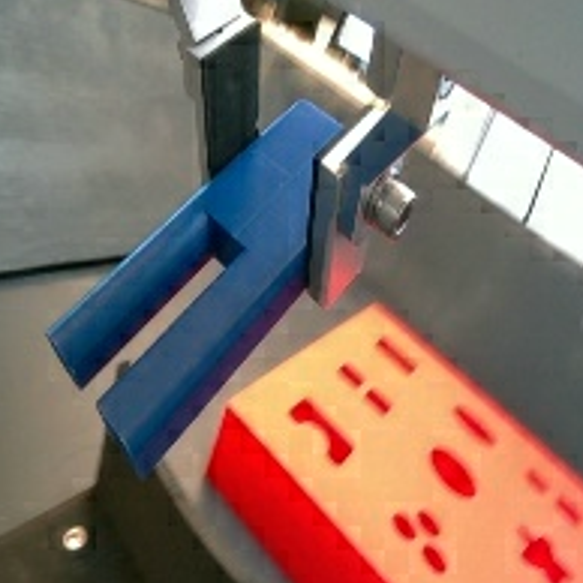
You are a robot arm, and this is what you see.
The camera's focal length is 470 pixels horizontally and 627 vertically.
the spot at <413, 458> camera range	12.8 inches
Euclidean distance the spot at <509, 94> to the spot at <82, 199>	15.8 inches
the spot at <413, 458> to the spot at <10, 353> straight line	11.0 inches
the spot at <10, 353>-to-spot at <371, 289> depth gap	12.2 inches
